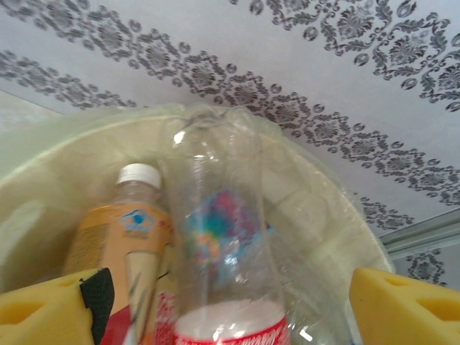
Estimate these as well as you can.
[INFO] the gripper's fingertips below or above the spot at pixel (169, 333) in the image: above
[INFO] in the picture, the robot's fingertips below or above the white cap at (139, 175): below
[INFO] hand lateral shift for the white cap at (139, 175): 66 millimeters left
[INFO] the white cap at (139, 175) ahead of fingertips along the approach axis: 118 millimeters
